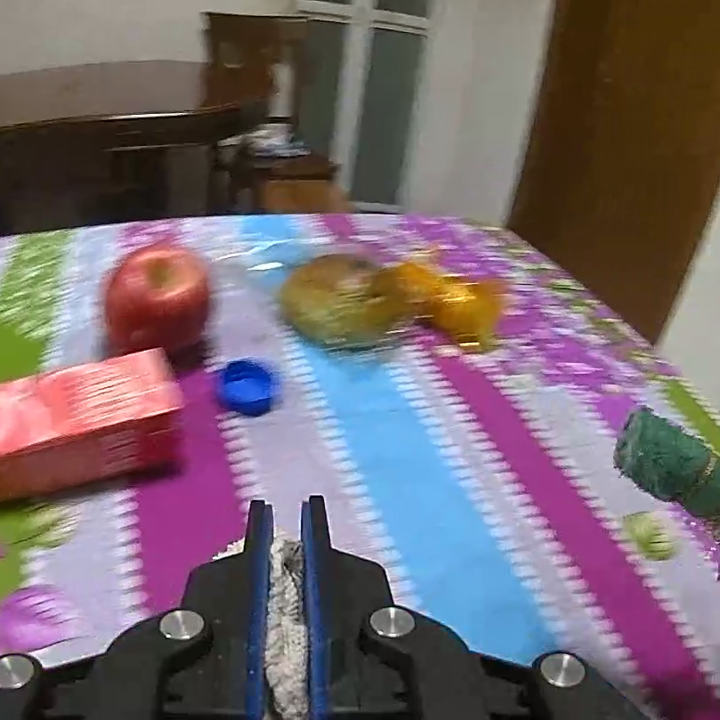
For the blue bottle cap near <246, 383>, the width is 4 cm.
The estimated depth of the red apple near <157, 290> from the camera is 33 cm.
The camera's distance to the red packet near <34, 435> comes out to 25 cm.
